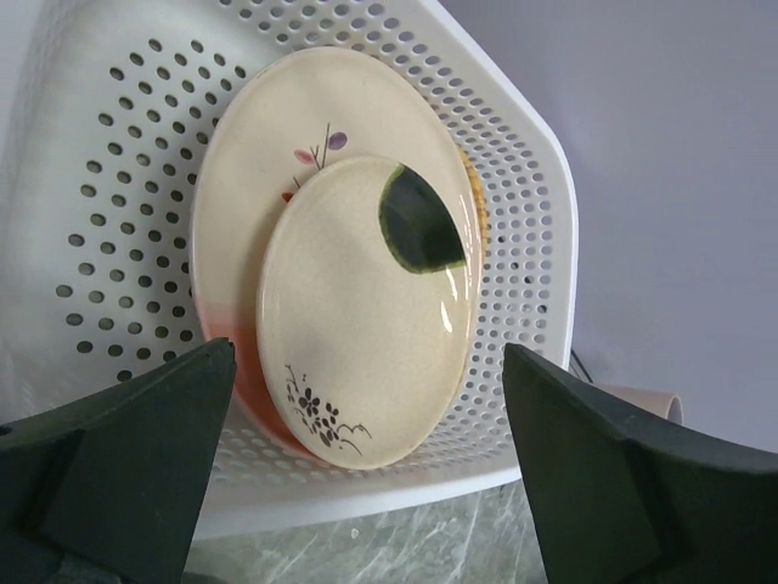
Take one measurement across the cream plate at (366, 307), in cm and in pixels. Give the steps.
True size ≈ 15.3 cm
Edges: (365, 157), (365, 467)
Size in pixels = 467 - 157 = 310 px
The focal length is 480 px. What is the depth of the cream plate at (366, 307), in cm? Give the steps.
Distance from the camera = focal length × true size / size in pixels = 480 × 15.3 / 310 = 23.7 cm
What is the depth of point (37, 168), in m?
0.180
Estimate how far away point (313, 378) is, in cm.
22.0
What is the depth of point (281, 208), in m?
0.208
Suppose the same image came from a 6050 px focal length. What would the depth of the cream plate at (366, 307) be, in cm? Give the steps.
Distance from the camera = focal length × true size / size in pixels = 6050 × 15.3 / 310 = 298.6 cm
